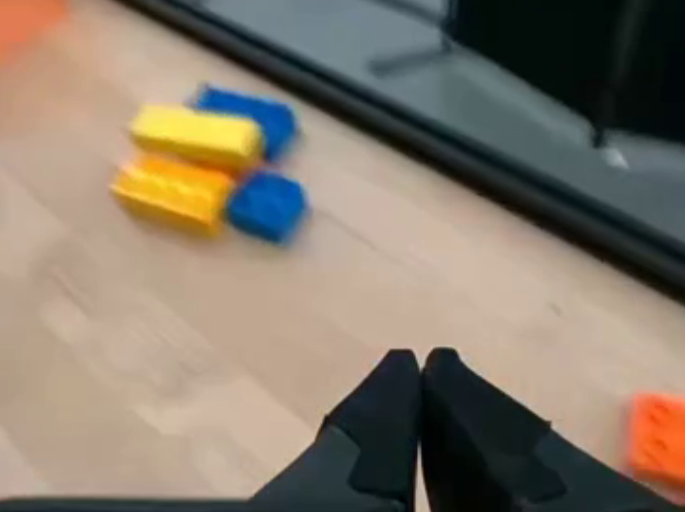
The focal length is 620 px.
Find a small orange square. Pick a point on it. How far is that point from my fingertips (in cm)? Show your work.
Where the fingertips would meet: at (420, 371), depth ≈ 10.9 cm
Small orange square: at (674, 423), depth ≈ 24.6 cm
Ahead = object depth − fingertip depth = 24.6 − 10.9 = 13.7 cm
Right of the fingertips ≈ 11.6 cm
Down from the fingertips ≈ 4.4 cm
Total distance = √(ahead² + right² + down²) = √(13.7² + 11.6² + 4.4²) = 18.5 cm
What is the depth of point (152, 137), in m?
0.346
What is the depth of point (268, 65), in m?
0.411
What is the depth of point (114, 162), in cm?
39.1
